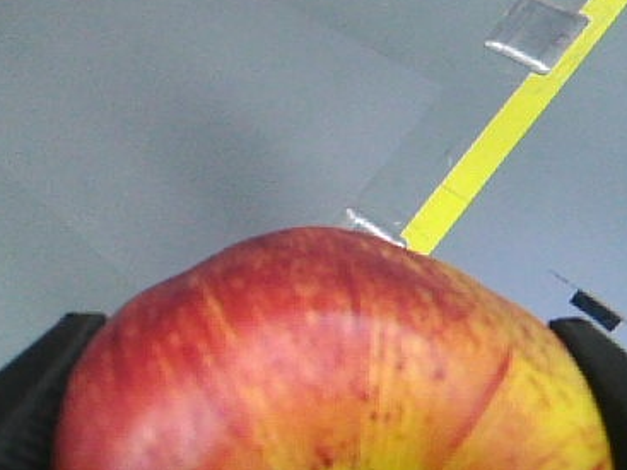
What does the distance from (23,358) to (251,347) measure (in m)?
0.03

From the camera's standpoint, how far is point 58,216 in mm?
1486

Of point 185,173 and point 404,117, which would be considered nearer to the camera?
point 404,117

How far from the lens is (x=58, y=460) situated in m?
0.10

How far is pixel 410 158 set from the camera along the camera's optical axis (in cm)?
127.9

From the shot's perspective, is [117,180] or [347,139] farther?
[117,180]

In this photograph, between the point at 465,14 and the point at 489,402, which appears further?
the point at 465,14

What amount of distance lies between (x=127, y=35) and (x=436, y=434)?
162.7 centimetres

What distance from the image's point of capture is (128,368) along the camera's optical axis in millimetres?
98

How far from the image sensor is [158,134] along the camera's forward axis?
58.40 inches

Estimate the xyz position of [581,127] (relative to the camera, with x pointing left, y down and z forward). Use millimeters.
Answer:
(-385, -155, 1201)

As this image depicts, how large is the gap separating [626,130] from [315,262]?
3.823 feet

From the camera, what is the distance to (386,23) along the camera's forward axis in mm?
1410

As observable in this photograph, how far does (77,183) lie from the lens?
150.0cm

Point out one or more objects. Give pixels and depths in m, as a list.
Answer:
- red apple (325,424): 0.093 m

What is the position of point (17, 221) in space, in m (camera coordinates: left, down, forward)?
(0.522, -0.026, 1.514)

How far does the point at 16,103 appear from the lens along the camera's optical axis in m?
1.65

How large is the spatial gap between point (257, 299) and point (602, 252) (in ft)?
3.57
